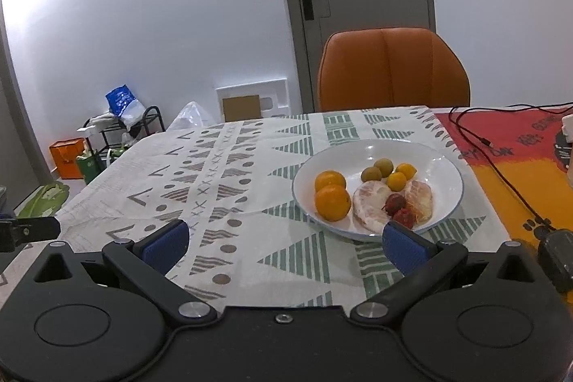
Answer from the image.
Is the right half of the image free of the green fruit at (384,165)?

no

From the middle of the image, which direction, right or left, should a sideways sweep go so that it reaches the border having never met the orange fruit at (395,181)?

left

